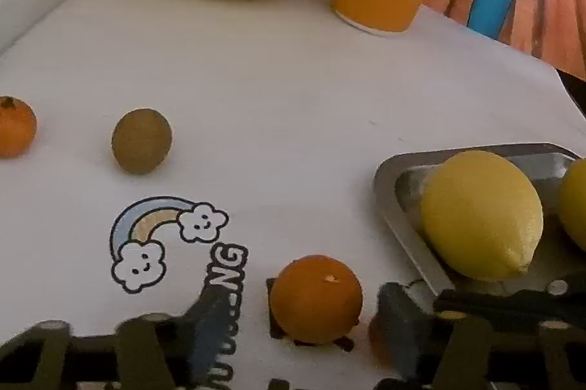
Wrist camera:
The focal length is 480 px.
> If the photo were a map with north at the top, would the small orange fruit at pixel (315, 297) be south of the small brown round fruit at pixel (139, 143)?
Yes.
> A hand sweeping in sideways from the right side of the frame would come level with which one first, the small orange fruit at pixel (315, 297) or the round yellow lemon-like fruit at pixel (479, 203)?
The round yellow lemon-like fruit.
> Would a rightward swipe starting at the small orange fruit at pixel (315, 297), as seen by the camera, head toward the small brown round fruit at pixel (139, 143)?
No.
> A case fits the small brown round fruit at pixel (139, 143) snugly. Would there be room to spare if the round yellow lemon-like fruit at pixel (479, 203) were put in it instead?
No.
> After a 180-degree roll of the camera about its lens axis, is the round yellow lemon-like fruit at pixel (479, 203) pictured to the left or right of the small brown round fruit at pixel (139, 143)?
Left.
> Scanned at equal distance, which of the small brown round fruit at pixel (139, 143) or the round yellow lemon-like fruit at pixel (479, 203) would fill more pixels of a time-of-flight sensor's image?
The round yellow lemon-like fruit.
